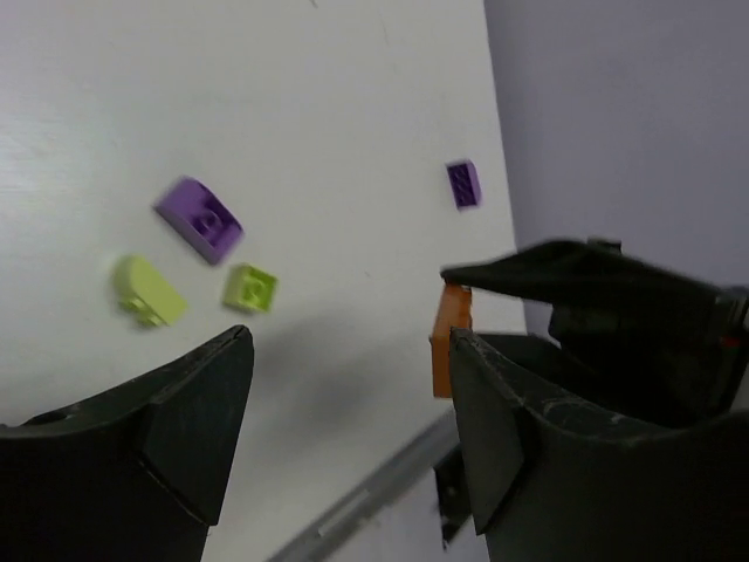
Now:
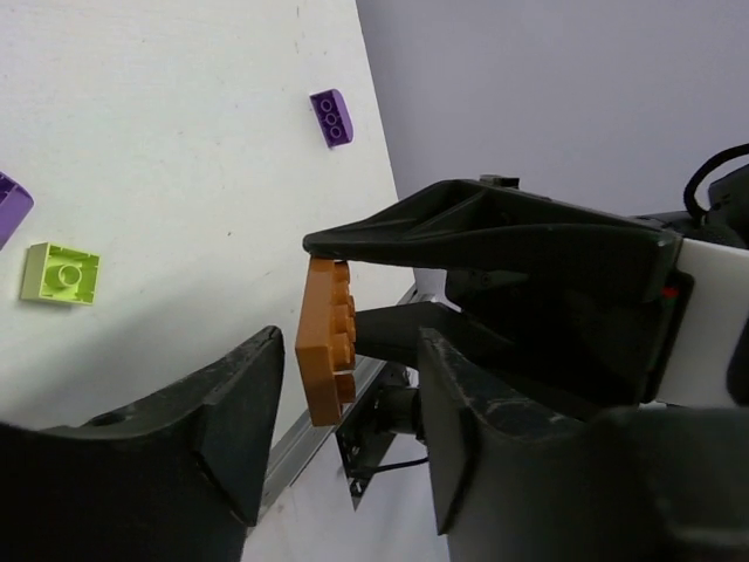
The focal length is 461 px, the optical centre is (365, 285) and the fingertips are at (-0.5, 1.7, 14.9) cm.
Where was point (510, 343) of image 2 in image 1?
[595, 373]
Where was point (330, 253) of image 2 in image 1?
[459, 282]
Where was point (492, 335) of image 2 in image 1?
[582, 366]
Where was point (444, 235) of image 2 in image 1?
[551, 279]
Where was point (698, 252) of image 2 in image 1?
out of view
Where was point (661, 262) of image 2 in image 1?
[719, 316]
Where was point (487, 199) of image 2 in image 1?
[590, 256]
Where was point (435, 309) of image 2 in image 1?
[539, 343]
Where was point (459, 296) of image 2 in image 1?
[559, 333]
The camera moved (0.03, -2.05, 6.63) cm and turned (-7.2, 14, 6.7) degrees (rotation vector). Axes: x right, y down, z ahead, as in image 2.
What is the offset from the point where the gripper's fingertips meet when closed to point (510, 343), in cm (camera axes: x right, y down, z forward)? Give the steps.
In image 1: (595, 373)
Lens distortion: small
With the camera's turn undone = (595, 373) rotated by (7.2, -14, -6.7) degrees = (470, 291)
Disparity in y = 291 − 343 = -52 px
Pixels from centre = 291 − 285 = 6 px
Depth = (focal length × move down − pixels from centre × move ahead) ÷ disparity = (461 × (-2.05) − 6 × 6.63) ÷ (-52) = (-945.05 − 39.78) ÷ (-52) = -984.83 ÷ (-52) = 18.9 cm
Right of the camera = (x − centre x) × depth ÷ focal length = (510 − 365) × 18.9 ÷ 461 = 5.9 cm
Down from the camera = (y − centre y) × depth ÷ focal length = (343 − 285) × 18.9 ÷ 461 = 2.4 cm
Offset = (right, down, depth) − fingertips = (5.9, 2.4, 18.9) − (-0.5, 1.7, 14.9) = (6.4, 0.7, 4.0) cm
Between the fingers? no
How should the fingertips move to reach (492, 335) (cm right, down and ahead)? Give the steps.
In image 1: (582, 366)
Lens distortion: small
With the camera's turn undone = (582, 366) rotated by (7.2, -14, -6.7) degrees = (459, 286)
Disparity in y = 286 − 335 = -49 px
Pixels from centre = 286 − 285 = 1 px
Depth = (focal length × move down − pixels from centre × move ahead) ÷ disparity = (461 × (-2.05) − 1 × 6.63) ÷ (-49) = (-945.05 − 6.63) ÷ (-49) = -951.68 ÷ (-49) = 19.4 cm
Right of the camera = (x − centre x) × depth ÷ focal length = (492 − 365) × 19.4 ÷ 461 = 5.3 cm
Down from the camera = (y − centre y) × depth ÷ focal length = (335 − 285) × 19.4 ÷ 461 = 2.1 cm
Offset = (right, down, depth) − fingertips = (5.3, 2.1, 19.4) − (-0.5, 1.7, 14.9) = (5.8, 0.4, 4.5) cm
Between the fingers? no
